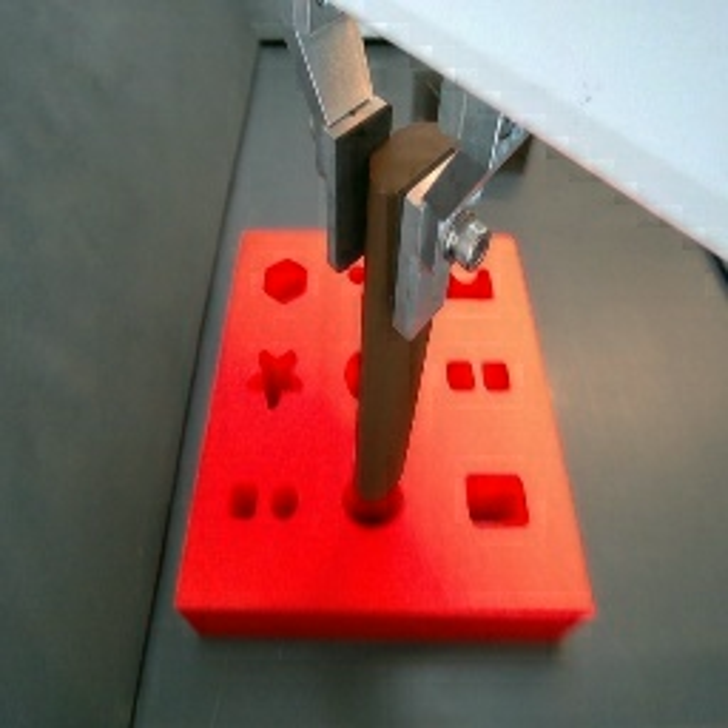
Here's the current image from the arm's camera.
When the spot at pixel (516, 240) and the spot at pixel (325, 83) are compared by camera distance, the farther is the spot at pixel (516, 240).
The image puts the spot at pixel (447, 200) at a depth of 10.7 cm.
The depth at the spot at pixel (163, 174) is 40.1 cm.
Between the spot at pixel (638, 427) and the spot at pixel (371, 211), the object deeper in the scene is the spot at pixel (638, 427).
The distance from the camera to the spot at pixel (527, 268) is 42.9 cm.
